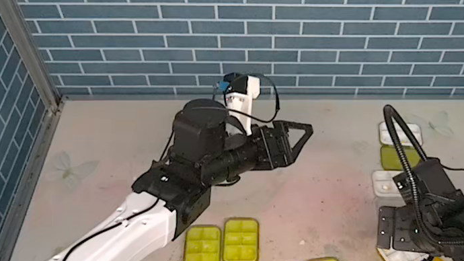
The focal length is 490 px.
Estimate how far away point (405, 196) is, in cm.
67.0
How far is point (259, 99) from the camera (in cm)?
73.9
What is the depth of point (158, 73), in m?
1.218
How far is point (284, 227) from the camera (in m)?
1.004
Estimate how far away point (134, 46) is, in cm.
115.1
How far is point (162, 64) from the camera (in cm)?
119.9
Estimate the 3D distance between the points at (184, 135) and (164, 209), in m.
0.095
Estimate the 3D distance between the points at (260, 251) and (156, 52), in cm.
53.0
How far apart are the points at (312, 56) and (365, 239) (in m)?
0.450
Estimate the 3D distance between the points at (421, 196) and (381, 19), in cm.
56.5
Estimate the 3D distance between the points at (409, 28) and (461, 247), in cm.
67.1
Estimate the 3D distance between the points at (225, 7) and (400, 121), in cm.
50.2
